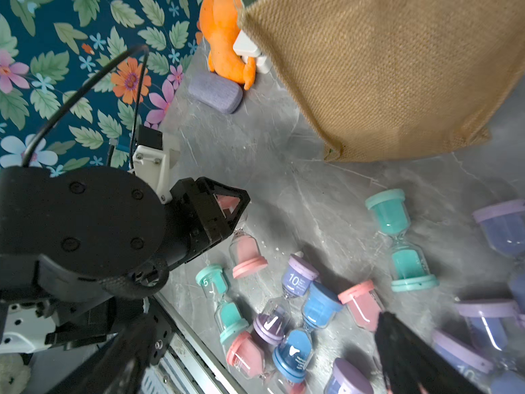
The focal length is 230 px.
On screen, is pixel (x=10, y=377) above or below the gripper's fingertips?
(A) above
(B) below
(B)
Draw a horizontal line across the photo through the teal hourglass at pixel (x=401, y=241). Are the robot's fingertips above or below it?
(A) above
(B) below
(B)
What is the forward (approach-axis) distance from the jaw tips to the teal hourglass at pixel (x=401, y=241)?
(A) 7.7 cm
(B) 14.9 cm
(B)
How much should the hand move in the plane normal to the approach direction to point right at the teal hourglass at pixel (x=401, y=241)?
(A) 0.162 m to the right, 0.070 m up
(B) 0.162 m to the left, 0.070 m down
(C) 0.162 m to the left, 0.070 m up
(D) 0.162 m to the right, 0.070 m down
(D)
